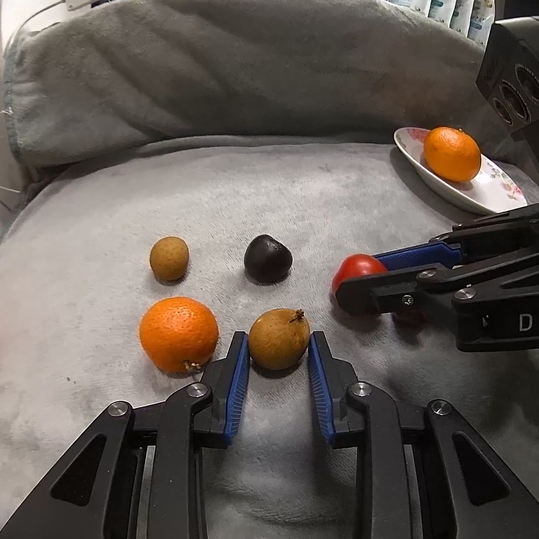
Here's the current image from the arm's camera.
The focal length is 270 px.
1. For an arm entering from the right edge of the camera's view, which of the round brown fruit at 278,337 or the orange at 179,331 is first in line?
the round brown fruit
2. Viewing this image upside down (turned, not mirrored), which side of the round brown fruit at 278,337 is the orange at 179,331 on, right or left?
right
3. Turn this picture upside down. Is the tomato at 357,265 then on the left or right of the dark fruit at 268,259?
left
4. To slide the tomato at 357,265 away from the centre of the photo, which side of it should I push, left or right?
left
